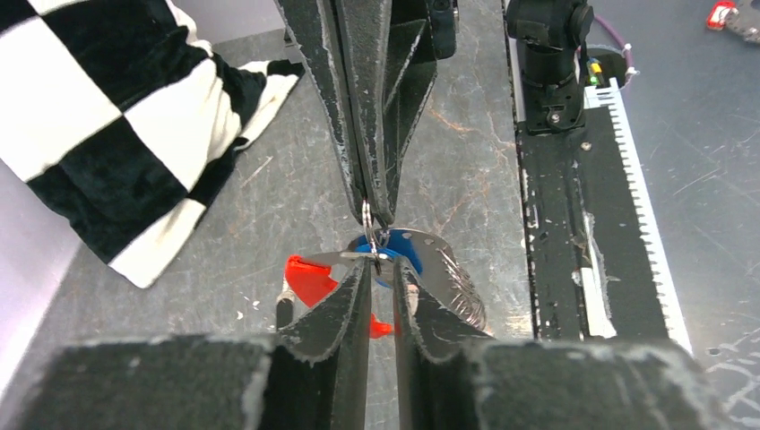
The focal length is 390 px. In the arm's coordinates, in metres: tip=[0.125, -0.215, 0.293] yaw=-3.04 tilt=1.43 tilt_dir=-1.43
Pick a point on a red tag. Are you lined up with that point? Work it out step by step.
Red tag: pixel (308, 279)
Where the gripper would land if lowered vertically: (469, 375)
Offset right in the picture ≈ -0.041 m
Offset up in the picture ≈ 0.006 m
Picture right, in the arm's axes = (cos(yaw), sin(yaw)) = (cos(-3.04), sin(-3.04)) = (-0.995, -0.101)
Picture up, in the arm's axes = (-sin(yaw), cos(yaw)) = (0.101, -0.995)
Move = offset right · picture right + offset up · picture up = -0.041 · (-0.995, -0.101) + 0.006 · (0.101, -0.995) = (0.041, -0.002) m
New position = tip + move = (0.125, -0.215) + (0.041, -0.002) = (0.166, -0.217) m
Length of the move = √(0.041² + (-0.002)²) = 0.041 m
Lined up (within 0.02 m)? 0.041 ≥ 0.02, so no
